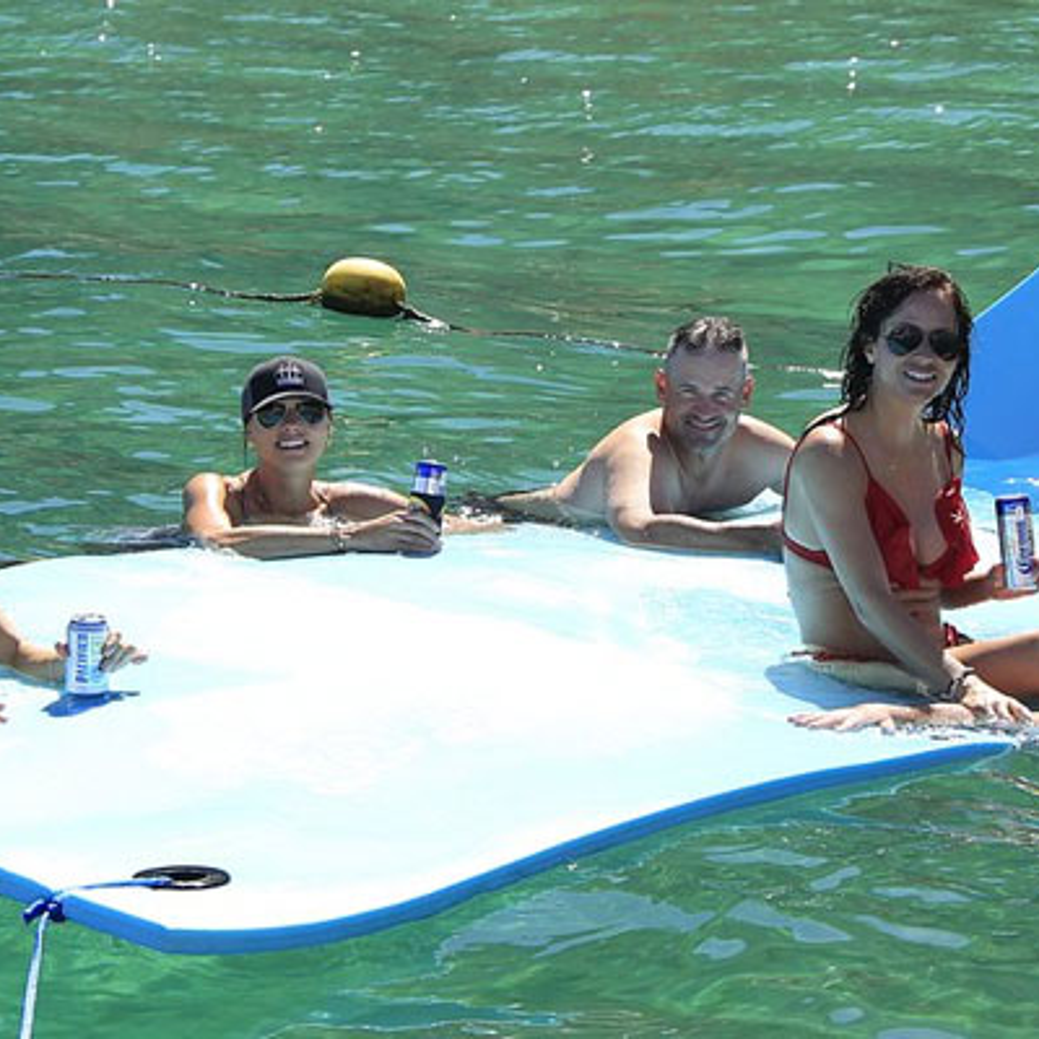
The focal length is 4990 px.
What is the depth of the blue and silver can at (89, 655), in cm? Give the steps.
Opposite edges: (87, 614), (86, 698)
Physical size ≈ 23.6 cm
Size in the image = √((87 − 86)² + (698 − 614)²) = 84 px
Distance from the camera = focal length × physical size / size in the image = 4990 × 23.6 / 84 = 1402.0 cm
